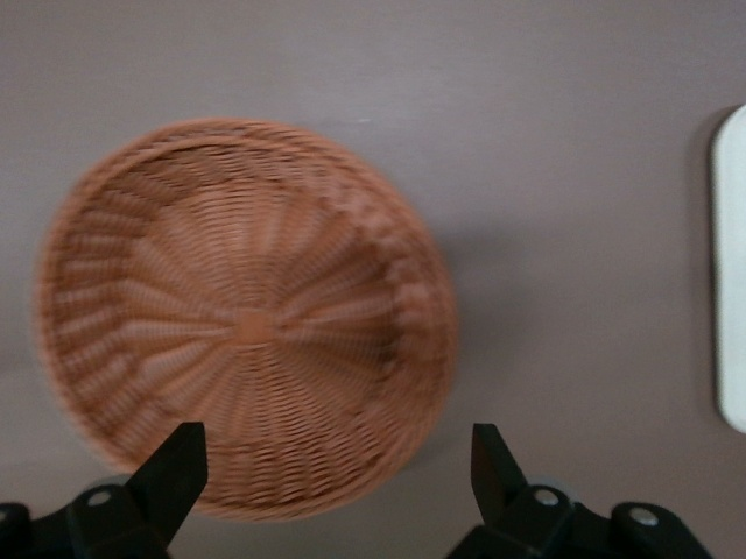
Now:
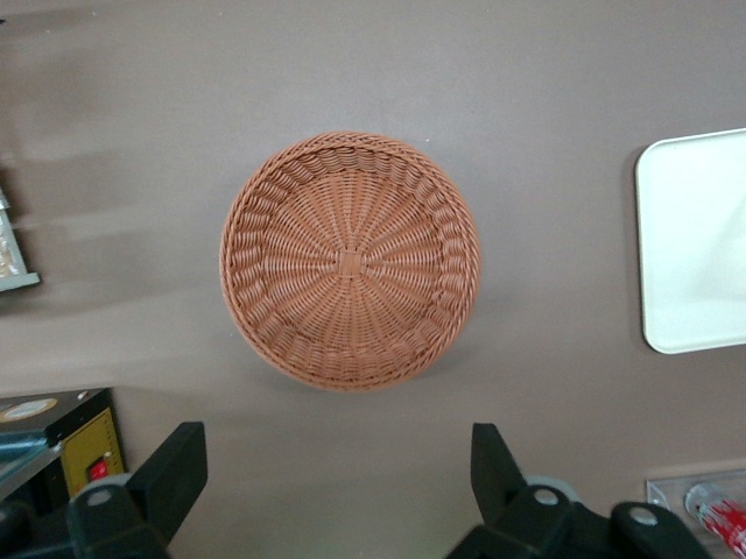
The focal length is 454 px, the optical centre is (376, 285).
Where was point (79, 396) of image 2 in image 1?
out of view
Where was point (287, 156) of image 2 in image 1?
[114, 167]
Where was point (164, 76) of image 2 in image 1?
out of view
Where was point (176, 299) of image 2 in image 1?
[8, 384]
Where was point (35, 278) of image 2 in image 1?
out of view
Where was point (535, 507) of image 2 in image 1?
on the gripper
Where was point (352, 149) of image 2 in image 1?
[228, 148]
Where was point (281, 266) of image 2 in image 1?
[151, 332]
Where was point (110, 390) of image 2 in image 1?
out of view
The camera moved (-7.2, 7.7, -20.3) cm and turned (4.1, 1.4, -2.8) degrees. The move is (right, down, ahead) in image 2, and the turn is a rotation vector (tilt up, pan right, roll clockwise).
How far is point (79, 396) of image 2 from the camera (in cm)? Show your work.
Match in image 1: out of view, so can't triangulate
Depth ≈ 55.9 cm
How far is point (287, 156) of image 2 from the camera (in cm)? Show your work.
Match in image 1: (114, 167)
Lens distortion: small
Corrected for the turn = (114, 167) rotated by (-4.1, -1.4, 2.8) degrees = (109, 187)
Shift in x = 109 - 287 = -178 px
Pixels from centre = 109 - 376 = -267 px
Depth = (focal length × move right - pixels from centre × move ahead) / shift = (454 × (-7.2) - (-267) × (-20.3)) / (-178) = (-3268.8 - 5420.1) / (-178) = -8688.9 / (-178) = 48.8 cm
